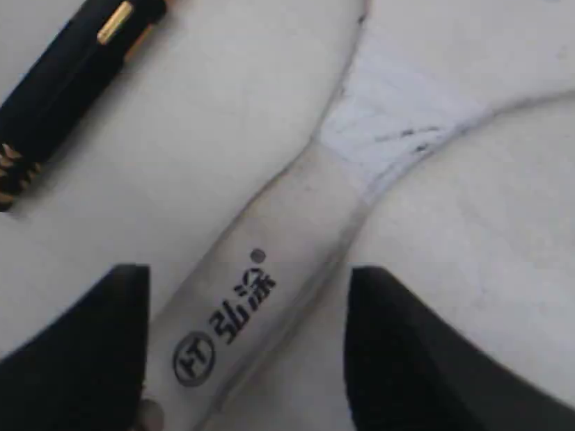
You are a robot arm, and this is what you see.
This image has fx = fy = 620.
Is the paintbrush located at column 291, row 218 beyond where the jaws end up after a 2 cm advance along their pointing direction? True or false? true
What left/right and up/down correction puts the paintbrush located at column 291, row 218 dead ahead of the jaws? right by 1.1 cm, then up by 0.4 cm
